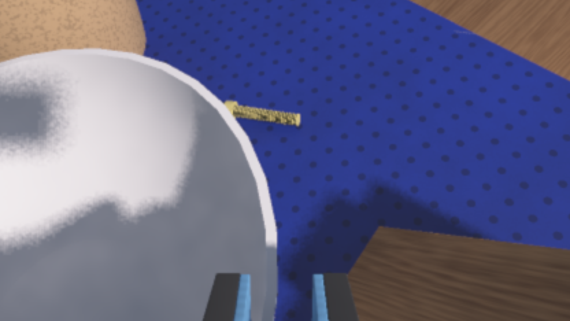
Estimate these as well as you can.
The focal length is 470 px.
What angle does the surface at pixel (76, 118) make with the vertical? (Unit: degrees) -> 34°
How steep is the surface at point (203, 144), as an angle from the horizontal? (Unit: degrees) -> 63°
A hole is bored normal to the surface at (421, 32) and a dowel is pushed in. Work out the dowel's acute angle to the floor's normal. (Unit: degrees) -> 0°
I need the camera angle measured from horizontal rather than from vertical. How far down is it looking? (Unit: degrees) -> 57°
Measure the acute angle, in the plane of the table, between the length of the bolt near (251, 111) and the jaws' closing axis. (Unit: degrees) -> 17°
